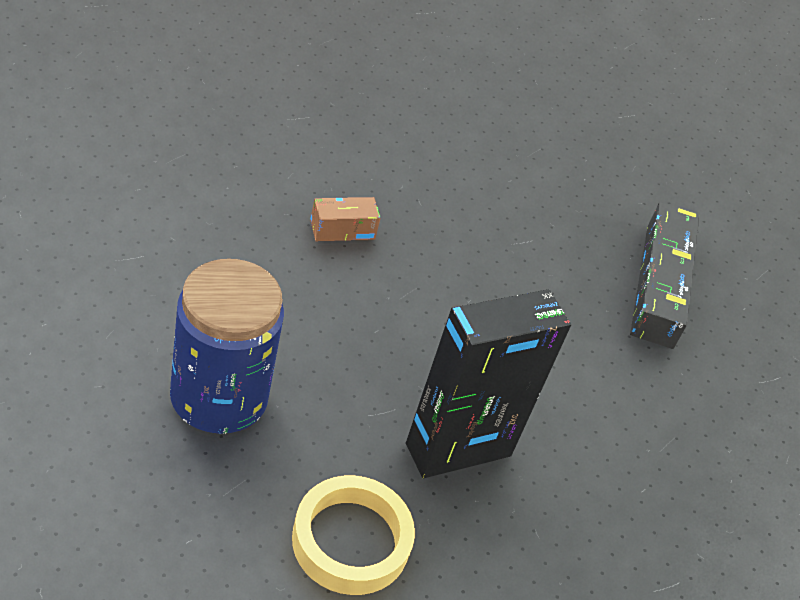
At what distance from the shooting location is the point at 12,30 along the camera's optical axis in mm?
1374

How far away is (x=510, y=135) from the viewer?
1.423m

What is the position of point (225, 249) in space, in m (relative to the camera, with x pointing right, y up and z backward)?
(-0.177, 0.051, -1.208)

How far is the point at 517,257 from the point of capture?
1283 millimetres

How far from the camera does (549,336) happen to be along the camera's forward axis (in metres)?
0.965

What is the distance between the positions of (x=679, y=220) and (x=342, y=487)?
52.9cm

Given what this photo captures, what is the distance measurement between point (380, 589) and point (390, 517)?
0.065 metres

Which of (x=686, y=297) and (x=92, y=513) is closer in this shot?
(x=92, y=513)

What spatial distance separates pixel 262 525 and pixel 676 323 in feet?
1.565

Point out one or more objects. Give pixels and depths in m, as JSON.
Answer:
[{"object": "jar", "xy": [225, 345], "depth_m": 0.964}]

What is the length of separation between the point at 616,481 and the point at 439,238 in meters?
0.332

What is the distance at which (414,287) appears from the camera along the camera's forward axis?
1223 mm

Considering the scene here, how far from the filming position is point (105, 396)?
3.476ft

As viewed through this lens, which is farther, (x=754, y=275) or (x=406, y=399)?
(x=754, y=275)

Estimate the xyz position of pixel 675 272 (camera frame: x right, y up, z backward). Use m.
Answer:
(0.291, 0.029, -1.256)

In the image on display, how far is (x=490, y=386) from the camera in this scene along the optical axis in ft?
3.244

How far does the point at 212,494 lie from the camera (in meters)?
1.014

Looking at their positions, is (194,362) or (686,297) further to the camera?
(686,297)
